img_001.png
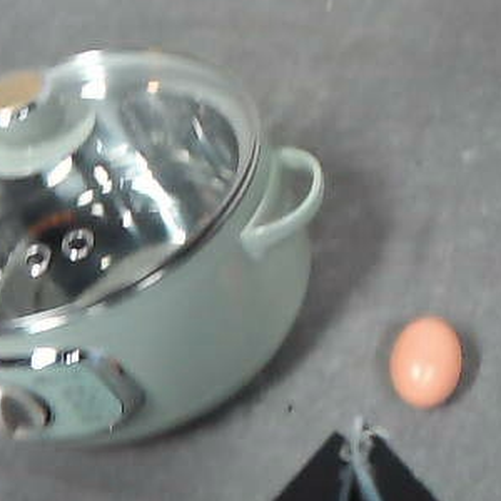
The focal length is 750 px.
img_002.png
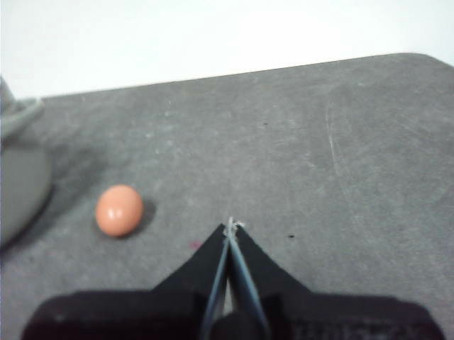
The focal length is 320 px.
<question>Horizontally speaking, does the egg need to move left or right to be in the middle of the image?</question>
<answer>right</answer>
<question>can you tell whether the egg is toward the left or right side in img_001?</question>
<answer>right</answer>
